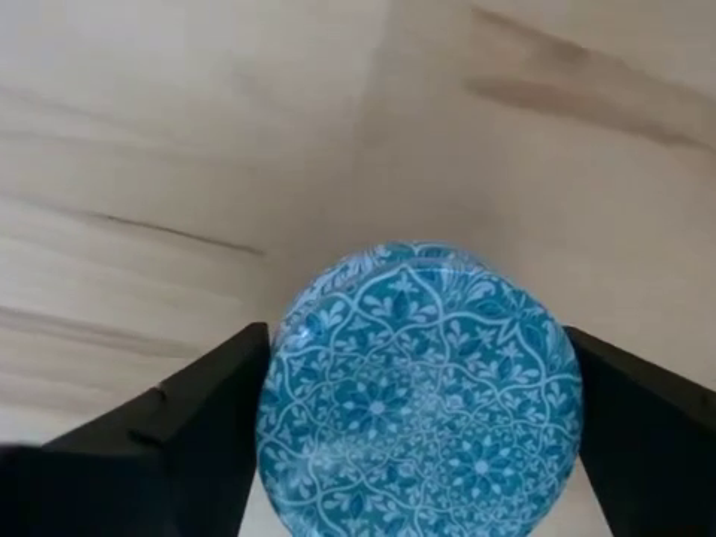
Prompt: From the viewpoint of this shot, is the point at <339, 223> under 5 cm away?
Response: Nope.

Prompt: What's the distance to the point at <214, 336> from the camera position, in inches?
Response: Approximately 5 in.

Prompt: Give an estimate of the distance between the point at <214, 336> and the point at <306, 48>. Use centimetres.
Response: Approximately 7 cm.

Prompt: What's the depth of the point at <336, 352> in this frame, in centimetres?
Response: Approximately 8 cm.

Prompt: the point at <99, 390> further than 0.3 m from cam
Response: Nope.

